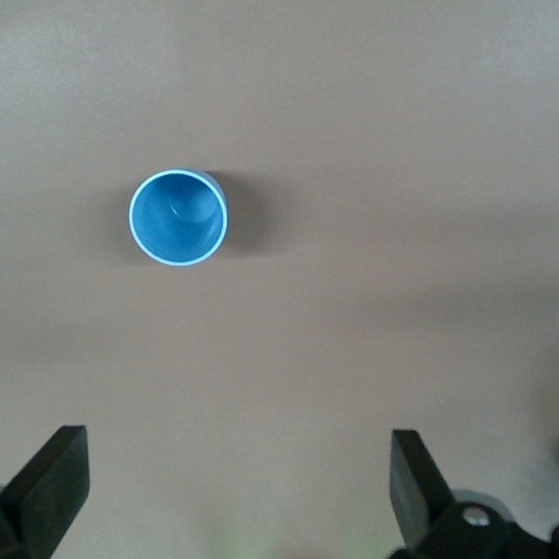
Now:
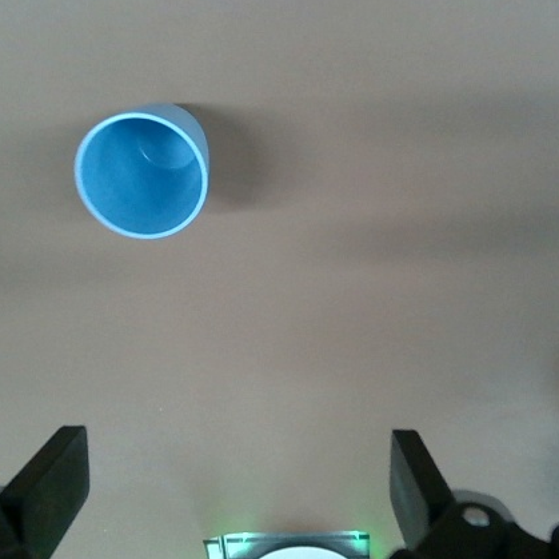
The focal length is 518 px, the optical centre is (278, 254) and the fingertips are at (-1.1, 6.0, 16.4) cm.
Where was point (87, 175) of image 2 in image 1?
[136, 216]
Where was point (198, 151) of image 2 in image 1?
[221, 196]
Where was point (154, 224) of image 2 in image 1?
[183, 256]
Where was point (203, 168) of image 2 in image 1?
[224, 211]
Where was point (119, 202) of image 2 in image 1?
[157, 239]
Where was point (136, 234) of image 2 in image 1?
[170, 262]
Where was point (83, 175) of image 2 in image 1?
[133, 215]
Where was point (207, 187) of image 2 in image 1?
[227, 226]
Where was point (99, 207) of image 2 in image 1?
[143, 240]
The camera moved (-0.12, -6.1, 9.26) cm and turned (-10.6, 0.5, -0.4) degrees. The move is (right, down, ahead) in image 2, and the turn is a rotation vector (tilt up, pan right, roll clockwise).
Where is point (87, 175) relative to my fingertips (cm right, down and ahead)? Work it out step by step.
In image 1: (136, 216)
Lens distortion: small
Corrected for the turn = (136, 216) rotated by (10.6, -0.5, 0.4) degrees = (127, 116)
Parallax in y = 116 - 175 = -59 px
Pixels from centre = 116 - 254 = -138 px
Depth = (focal length * move down - pixels from centre * move ahead) / parallax = (518 * (-6.1) - (-138) * 9.26) / (-59) = (-3159.8 - (-1277.88)) / (-59) = -1881.92 / (-59) = 31.9 cm
Right of the camera = (x - centre x) * depth / focal length = (87 - 278) * 31.9 / 518 = -11.8 cm
Down from the camera = (y - centre y) * depth / focal length = (175 - 254) * 31.9 / 518 = -4.9 cm
Offset = (right, down, depth) - fingertips = (-11.8, -4.9, 31.9) - (-1.1, 6.0, 16.4) = (-10.7, -10.9, 15.5) cm
Is that point where the fingertips would close? no
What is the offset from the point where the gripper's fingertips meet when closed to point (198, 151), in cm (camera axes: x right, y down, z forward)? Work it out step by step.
In image 1: (221, 196)
Lens distortion: small
Corrected for the turn = (221, 196) rotated by (10.6, -0.5, 0.4) degrees = (215, 95)
Parallax in y = 95 - 151 = -56 px
Pixels from centre = 95 - 254 = -159 px
Depth = (focal length * move down - pixels from centre * move ahead) / parallax = (518 * (-6.1) - (-159) * 9.26) / (-56) = (-3159.8 - (-1472.34)) / (-56) = -1687.46 / (-56) = 30.1 cm
Right of the camera = (x - centre x) * depth / focal length = (198 - 278) * 30.1 / 518 = -4.6 cm
Down from the camera = (y - centre y) * depth / focal length = (151 - 254) * 30.1 / 518 = -6.0 cm
Offset = (right, down, depth) - fingertips = (-4.6, -6.0, 30.1) - (-1.1, 6.0, 16.4) = (-3.5, -12.0, 13.7) cm
Is that point where the fingertips would close? no
